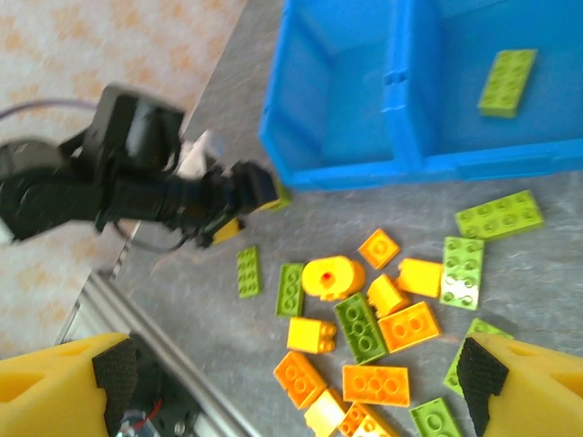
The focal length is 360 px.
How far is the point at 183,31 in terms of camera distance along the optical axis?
0.70m

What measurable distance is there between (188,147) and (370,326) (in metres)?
0.30

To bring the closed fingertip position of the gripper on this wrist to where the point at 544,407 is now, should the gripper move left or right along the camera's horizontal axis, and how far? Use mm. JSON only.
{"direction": "right", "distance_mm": 44}

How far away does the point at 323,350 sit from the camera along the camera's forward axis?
367mm

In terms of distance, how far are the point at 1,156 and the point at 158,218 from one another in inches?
5.29

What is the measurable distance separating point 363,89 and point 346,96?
0.082ft

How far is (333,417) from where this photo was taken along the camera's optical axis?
1.150ft

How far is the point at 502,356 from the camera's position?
76mm

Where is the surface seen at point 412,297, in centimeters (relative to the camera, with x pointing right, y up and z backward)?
(11.7, -8.2, -35.6)

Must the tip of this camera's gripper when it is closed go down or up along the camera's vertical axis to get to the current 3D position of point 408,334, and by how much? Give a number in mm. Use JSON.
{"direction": "down", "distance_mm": 76}

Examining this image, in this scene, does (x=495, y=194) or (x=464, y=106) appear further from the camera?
(x=464, y=106)

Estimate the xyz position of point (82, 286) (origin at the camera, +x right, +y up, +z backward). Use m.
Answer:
(-0.434, -0.144, -0.720)

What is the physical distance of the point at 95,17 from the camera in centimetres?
59.1

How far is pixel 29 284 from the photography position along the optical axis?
2.127 ft

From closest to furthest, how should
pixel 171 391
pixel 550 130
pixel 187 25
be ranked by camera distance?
pixel 550 130
pixel 171 391
pixel 187 25

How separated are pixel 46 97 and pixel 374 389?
650 mm

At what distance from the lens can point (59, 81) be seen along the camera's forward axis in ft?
1.92

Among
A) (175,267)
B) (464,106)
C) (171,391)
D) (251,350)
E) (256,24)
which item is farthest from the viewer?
(256,24)

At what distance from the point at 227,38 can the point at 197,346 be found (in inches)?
24.96

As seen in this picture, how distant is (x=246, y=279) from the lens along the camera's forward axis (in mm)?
478

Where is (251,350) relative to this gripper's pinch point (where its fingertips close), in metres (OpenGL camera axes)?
(-0.055, -0.135, -0.354)

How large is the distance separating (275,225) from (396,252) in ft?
0.58

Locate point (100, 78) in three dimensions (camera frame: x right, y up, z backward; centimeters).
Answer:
(-34.5, 24.3, -62.7)

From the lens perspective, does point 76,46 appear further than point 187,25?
No

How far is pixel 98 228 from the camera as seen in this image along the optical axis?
0.34 metres

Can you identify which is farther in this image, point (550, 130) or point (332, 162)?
point (332, 162)

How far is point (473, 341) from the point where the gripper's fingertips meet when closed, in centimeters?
4.4
